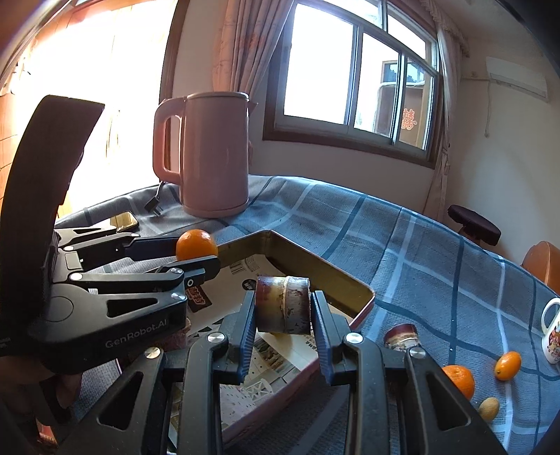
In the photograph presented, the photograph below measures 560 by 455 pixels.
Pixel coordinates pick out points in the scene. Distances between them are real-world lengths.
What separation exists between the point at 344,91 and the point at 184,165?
1332 mm

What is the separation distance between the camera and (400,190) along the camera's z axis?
5.515 ft

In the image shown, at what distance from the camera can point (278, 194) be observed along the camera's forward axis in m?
0.430

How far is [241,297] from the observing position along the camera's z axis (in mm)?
216

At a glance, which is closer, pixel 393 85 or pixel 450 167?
pixel 393 85

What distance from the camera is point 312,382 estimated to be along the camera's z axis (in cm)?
13.5

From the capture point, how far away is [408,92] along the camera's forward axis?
4.398ft

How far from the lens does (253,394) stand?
0.127m

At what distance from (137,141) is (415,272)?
4.004ft

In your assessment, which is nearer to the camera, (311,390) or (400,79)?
(311,390)

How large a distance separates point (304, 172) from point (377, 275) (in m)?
1.086

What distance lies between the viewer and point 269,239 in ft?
0.848

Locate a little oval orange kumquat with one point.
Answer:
(508,365)

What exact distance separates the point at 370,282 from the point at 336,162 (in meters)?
1.204

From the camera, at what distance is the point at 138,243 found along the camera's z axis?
0.138 m

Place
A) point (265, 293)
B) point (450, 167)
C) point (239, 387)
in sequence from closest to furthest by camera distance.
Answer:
point (265, 293) < point (239, 387) < point (450, 167)

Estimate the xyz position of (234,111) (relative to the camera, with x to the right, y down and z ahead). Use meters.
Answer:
(-0.082, -0.221, 0.313)

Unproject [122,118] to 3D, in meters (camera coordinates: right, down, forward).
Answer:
(-0.804, -0.618, 0.719)

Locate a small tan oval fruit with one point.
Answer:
[488,408]
